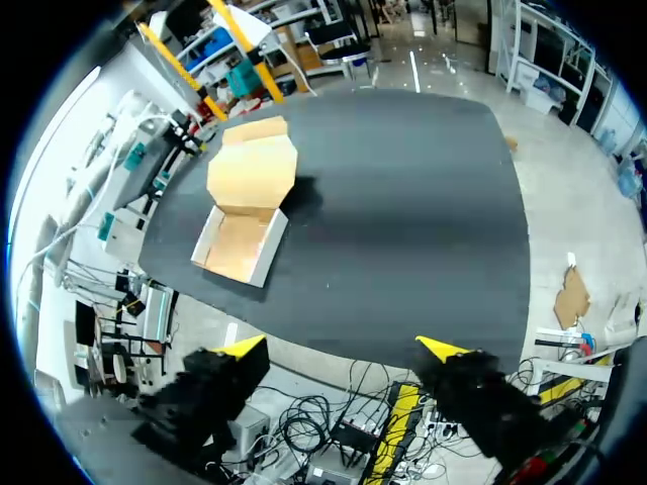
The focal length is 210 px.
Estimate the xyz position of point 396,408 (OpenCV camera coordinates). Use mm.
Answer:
(282, 720, 808)

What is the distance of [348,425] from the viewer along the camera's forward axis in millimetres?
774

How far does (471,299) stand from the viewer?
0.906 ft

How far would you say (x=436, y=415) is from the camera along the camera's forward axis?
752 mm

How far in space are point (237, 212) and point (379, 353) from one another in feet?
1.315

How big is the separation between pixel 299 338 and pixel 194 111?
3743 millimetres

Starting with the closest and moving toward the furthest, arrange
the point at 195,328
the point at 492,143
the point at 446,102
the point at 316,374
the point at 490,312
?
1. the point at 490,312
2. the point at 492,143
3. the point at 446,102
4. the point at 316,374
5. the point at 195,328

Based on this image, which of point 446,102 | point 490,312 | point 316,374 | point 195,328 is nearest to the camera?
point 490,312

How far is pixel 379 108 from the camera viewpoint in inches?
18.12

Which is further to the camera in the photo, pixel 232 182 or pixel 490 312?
pixel 232 182

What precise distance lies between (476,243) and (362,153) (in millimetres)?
294

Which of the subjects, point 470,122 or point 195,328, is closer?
point 470,122

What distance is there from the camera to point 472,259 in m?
0.294

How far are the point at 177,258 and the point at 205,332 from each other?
1088 mm

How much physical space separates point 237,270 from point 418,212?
363 millimetres

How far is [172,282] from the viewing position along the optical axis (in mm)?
460

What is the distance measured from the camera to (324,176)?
1.373ft

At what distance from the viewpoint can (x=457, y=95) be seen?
4.668 feet

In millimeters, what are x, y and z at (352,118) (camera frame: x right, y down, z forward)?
(37, -369, 468)

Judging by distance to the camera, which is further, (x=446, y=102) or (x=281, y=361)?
(x=281, y=361)

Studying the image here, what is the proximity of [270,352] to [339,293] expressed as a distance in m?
0.971

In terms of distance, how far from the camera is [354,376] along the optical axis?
3.068 ft

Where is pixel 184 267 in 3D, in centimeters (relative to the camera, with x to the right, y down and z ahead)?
(-41.1, 2.2, 45.9)
